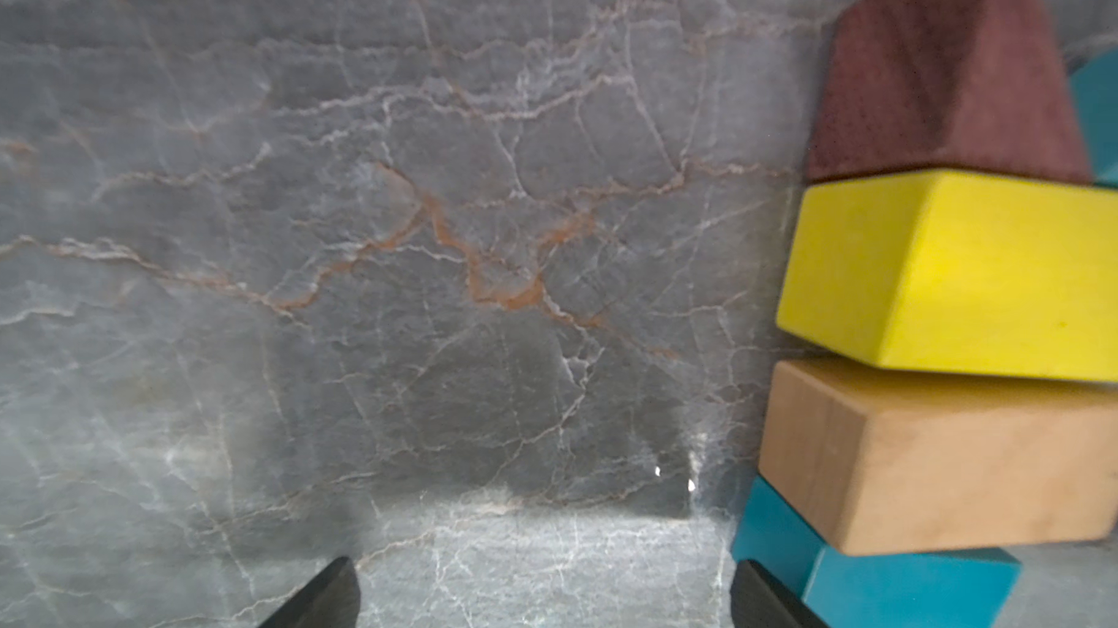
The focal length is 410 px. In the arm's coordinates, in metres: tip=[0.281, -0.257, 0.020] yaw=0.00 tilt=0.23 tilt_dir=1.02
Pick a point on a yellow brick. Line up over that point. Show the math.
Yellow brick: pixel (948, 270)
Going straight down, the gripper lands at: (536, 553)
Offset right in the image ≈ 0.061 m
Offset up in the image ≈ 0.068 m
Image right, in the arm's axes = (cos(yaw), sin(yaw)) = (cos(0.00), sin(0.00)) = (1.000, 0.000)
Image up, in the arm's axes = (-sin(yaw), cos(yaw)) = (0.000, 1.000)
Move = offset right × image right + offset up × image up = 0.061 × (1.000, 0.000) + 0.068 × (0.000, 1.000) = (0.061, 0.068) m
Target = tip + move = (0.281, -0.257) + (0.061, 0.068) = (0.342, -0.189) m
Distance to move = √(0.061² + 0.068²) = 0.091 m
Lined up already (within 0.02 m)? 0.091 ≥ 0.02, so no
